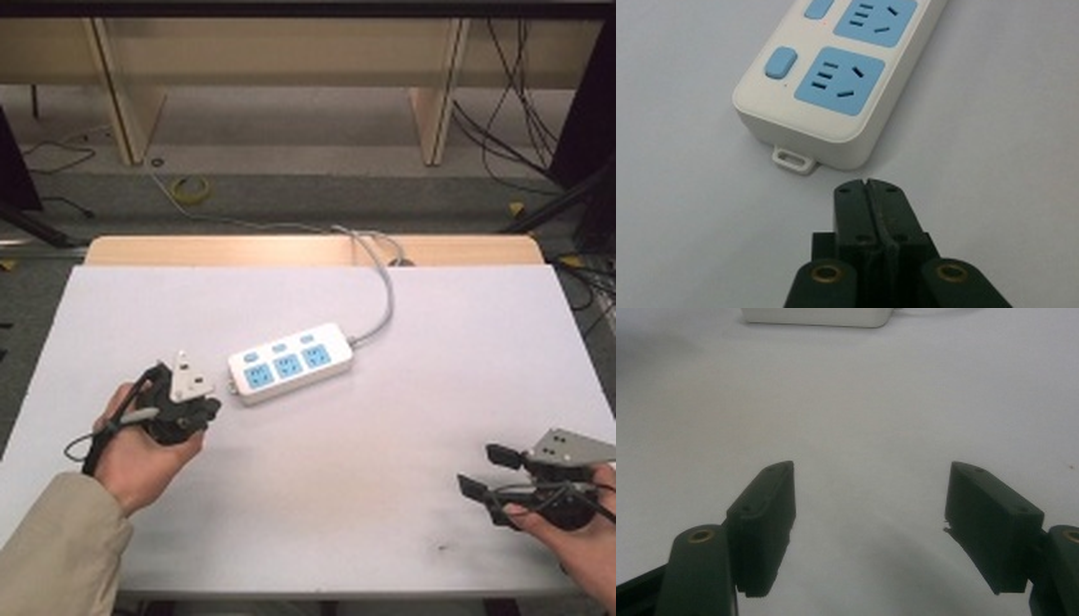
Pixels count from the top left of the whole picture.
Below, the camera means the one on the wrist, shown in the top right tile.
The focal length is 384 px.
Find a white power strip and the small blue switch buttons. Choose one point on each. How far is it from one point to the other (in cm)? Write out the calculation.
White power strip: at (851, 71), depth ~ 18.2 cm
Small blue switch buttons: at (782, 62), depth ~ 18.9 cm
Gap across the image ~ 3.4 cm
Depth gap = 18.9 - 18.2 = 0.7 cm
Straight-line distance = sqrt(gap across the image**2 + depth gap**2) = sqrt(3.4**2 + 0.7**2) = 3.5 cm
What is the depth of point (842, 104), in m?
0.175
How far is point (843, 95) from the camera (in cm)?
17.8
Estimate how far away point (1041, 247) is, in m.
0.164
